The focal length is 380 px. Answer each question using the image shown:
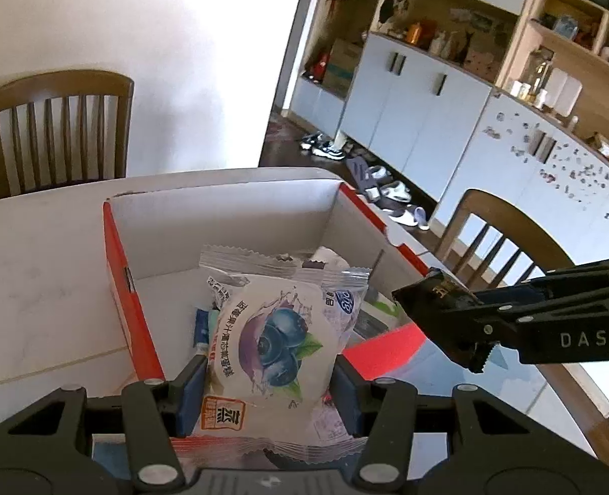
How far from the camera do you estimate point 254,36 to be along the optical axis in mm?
1139

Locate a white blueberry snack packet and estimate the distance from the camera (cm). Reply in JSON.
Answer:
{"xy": [273, 340], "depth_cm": 13.1}

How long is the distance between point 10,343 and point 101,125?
903 mm

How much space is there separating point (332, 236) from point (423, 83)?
2046 mm

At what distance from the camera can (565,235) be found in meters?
1.617

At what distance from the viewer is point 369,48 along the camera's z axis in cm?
236.1

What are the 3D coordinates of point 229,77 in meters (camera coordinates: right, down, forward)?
(-0.247, -0.594, 1.201)

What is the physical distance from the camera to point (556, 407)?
414 millimetres

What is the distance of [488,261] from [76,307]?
94.5cm

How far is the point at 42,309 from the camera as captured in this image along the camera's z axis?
1.036 feet

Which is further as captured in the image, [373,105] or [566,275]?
[373,105]

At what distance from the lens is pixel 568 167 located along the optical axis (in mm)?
1536

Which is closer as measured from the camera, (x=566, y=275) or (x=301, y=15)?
(x=566, y=275)

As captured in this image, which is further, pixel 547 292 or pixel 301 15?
pixel 301 15

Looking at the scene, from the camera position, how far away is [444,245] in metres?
0.991

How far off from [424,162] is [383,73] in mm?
680

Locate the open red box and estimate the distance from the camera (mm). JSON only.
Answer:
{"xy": [132, 300], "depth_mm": 238}

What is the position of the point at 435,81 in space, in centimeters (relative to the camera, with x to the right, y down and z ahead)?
(81.3, -101.4, 204.7)

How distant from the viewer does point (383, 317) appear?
37.6 centimetres
